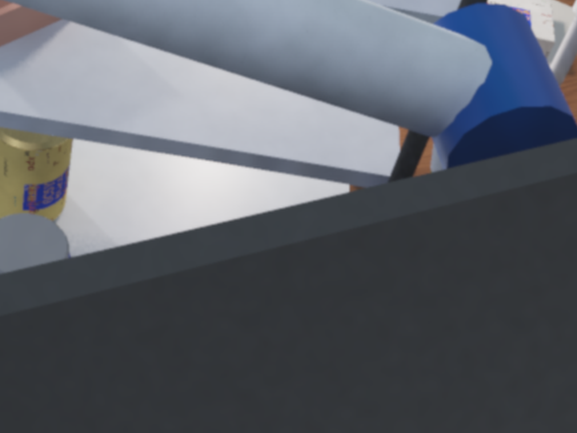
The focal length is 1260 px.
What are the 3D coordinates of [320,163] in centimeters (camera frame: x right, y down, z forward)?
(2.6, -4.3, 101.8)

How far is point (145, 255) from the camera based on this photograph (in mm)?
526

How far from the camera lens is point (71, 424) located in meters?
0.582

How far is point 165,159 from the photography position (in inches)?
47.81

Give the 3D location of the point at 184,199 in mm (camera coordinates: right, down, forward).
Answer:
(-98, -16, 1186)

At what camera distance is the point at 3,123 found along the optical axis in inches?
39.00

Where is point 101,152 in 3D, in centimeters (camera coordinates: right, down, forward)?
(-17.9, -6.2, 120.2)

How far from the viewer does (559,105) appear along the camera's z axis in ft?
2.379

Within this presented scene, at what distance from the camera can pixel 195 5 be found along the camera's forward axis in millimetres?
643

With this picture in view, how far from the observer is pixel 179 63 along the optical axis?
41.74 inches

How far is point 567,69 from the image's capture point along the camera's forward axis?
1232 mm

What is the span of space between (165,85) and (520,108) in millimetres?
401

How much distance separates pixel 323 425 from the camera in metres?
0.713
